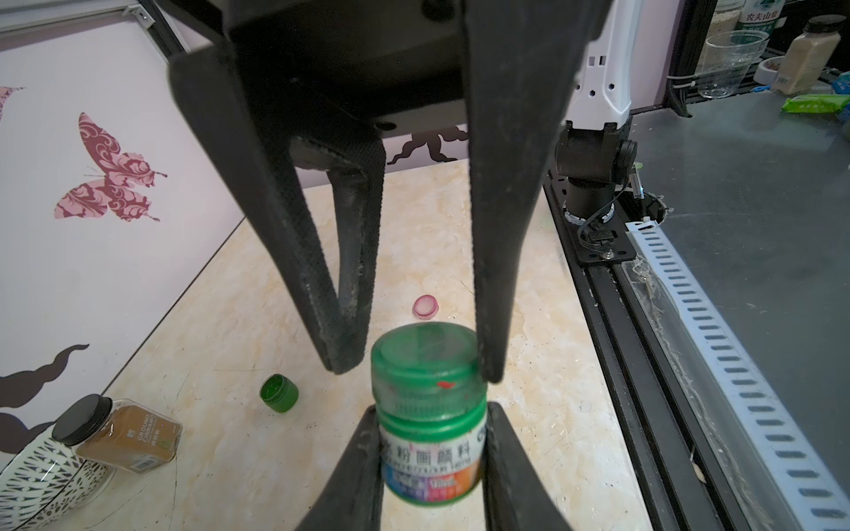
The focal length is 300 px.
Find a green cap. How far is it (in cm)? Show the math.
Pixel: (279, 391)
Edge pixels: (265, 381), (293, 405)
Size in pixels = √((293 − 265)² + (405 − 381)²) = 37 px
Real size ≈ 4.5 cm
Distance = focal length × real size / size in pixels = 300 × 4.5 / 37 = 36.5 cm
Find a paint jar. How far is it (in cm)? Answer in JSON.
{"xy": [429, 388], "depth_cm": 7.3}
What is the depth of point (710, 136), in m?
0.540
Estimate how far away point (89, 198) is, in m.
0.502
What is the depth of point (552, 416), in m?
0.294
